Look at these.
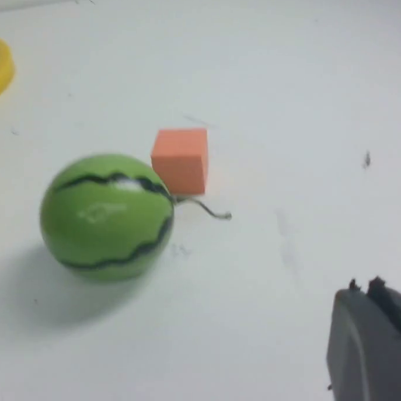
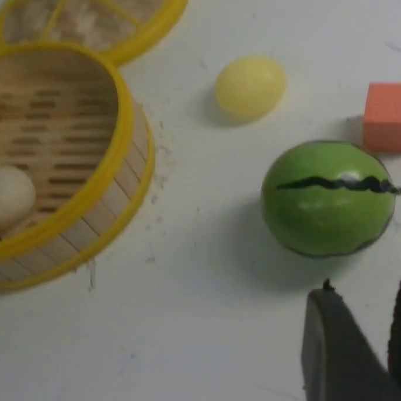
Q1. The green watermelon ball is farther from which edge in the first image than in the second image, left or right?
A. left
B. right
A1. B

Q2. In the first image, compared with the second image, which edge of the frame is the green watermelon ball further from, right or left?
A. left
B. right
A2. B

